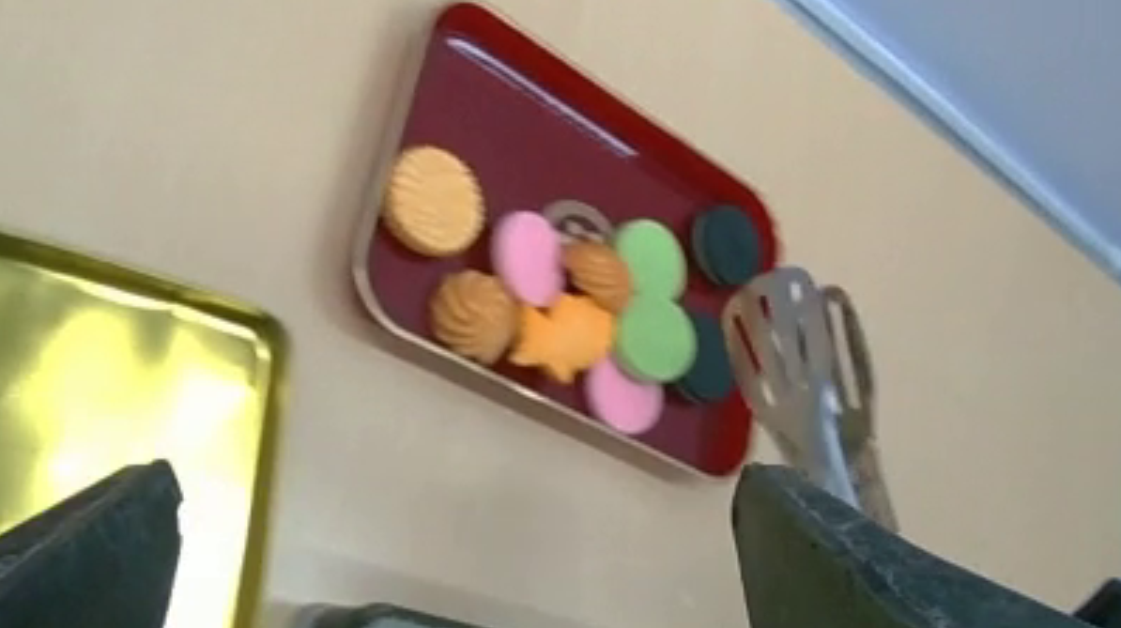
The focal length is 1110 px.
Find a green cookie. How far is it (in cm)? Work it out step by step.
Location: (657, 344)
Edge pixels: (652, 382), (661, 298)
Size in pixels = √((661 - 652)² + (382 - 298)²) = 84 px
Actual size ≈ 4.3 cm
Depth = focal length · actual size / size in pixels = 1110 · 4.3 / 84 = 56.8 cm
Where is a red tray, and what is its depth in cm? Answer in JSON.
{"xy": [539, 133], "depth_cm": 53.3}
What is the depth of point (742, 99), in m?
0.64
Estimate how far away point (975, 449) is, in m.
0.72
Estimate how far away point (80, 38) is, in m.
0.41
